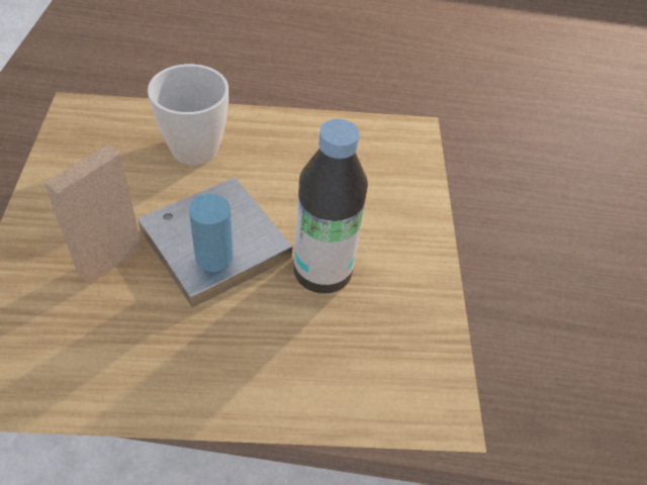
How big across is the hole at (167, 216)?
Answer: 0.9 cm
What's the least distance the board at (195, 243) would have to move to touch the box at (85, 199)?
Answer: 0.7 cm
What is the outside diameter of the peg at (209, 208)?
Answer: 3.5 cm
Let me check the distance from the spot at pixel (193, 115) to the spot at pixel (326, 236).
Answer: 19.3 cm
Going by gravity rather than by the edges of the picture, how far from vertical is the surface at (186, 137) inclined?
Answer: 9 deg
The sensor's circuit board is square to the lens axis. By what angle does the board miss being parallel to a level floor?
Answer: 39 deg
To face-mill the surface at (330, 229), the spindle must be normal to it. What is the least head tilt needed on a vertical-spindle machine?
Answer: 90 deg
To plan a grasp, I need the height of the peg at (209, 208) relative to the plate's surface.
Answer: 6.6 cm
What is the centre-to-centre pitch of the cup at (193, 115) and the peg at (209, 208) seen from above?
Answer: 16.4 cm
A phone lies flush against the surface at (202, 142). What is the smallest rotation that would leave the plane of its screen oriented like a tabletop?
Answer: 79 deg
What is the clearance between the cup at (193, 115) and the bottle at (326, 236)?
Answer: 14.2 cm
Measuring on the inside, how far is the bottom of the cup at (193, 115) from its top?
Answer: 7.9 cm
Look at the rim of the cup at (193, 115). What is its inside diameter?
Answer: 7.3 cm
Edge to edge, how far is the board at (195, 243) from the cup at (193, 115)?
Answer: 4.3 cm
